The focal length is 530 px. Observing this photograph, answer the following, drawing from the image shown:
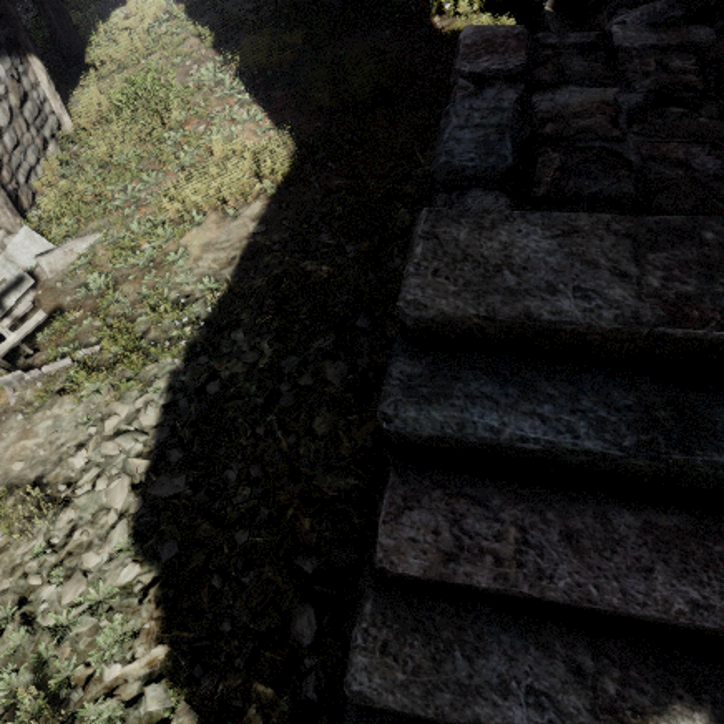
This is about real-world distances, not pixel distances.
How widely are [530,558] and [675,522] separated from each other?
71 centimetres

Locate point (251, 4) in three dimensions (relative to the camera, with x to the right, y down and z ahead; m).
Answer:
(-1.67, -5.29, 8.46)

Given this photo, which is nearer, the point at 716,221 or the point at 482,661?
the point at 482,661

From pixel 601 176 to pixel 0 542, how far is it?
4.76 meters

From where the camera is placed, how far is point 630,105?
3.86 meters

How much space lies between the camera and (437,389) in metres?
2.67

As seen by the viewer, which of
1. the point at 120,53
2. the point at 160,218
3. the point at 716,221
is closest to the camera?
the point at 716,221

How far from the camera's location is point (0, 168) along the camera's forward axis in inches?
239

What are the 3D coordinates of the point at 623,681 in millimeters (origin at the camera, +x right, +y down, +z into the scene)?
(1192, 1465, 2336)

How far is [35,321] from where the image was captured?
15.1 ft

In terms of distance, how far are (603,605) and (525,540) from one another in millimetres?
414

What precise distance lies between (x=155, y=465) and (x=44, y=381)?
1.64 m

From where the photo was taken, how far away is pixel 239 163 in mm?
5832

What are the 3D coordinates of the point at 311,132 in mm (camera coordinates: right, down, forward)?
(-569, -2500, 6134)

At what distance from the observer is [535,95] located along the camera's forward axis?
405cm

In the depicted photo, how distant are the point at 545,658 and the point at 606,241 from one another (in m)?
2.09

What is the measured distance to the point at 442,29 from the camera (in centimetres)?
674

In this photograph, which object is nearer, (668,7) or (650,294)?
(650,294)

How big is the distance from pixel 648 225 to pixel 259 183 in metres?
3.75

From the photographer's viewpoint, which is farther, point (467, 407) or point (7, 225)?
point (7, 225)

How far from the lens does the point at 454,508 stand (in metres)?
2.62

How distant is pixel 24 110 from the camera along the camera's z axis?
6699 millimetres

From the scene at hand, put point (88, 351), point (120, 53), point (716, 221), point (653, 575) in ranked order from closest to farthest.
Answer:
point (653, 575) < point (716, 221) < point (88, 351) < point (120, 53)
